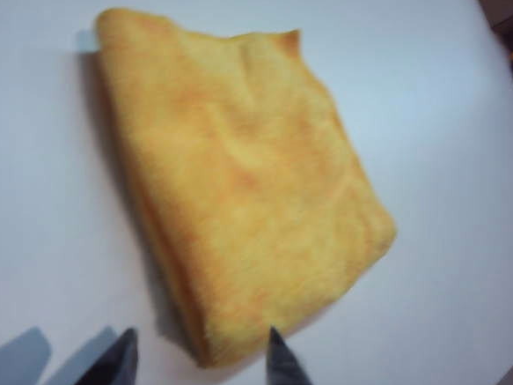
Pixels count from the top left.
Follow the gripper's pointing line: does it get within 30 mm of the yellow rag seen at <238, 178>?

Yes.

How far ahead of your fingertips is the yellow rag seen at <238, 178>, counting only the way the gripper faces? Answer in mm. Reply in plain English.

105 mm more.

